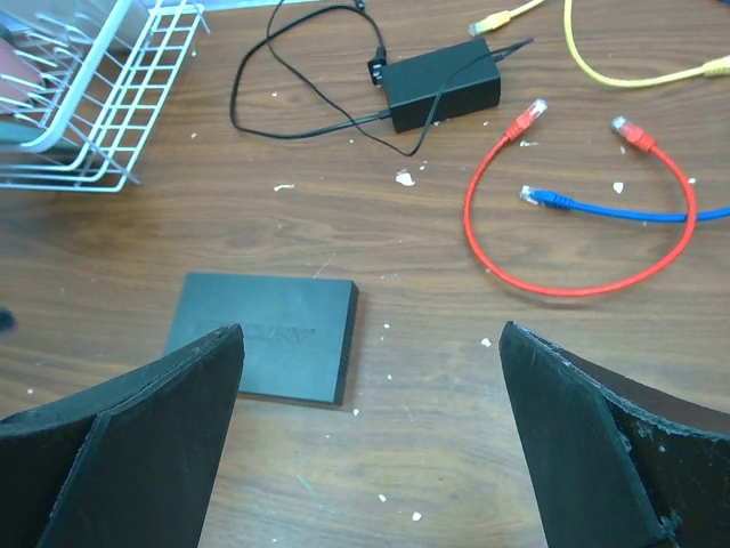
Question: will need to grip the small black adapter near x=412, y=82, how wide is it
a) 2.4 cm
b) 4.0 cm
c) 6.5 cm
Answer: c) 6.5 cm

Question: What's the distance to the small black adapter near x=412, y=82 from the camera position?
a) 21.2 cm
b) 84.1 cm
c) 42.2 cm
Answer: c) 42.2 cm

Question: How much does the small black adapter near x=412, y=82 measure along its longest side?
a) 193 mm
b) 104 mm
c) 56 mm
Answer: b) 104 mm

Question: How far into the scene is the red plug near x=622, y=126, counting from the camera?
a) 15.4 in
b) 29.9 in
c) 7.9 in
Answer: a) 15.4 in

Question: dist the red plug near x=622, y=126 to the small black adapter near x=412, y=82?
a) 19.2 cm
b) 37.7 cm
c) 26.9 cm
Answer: a) 19.2 cm

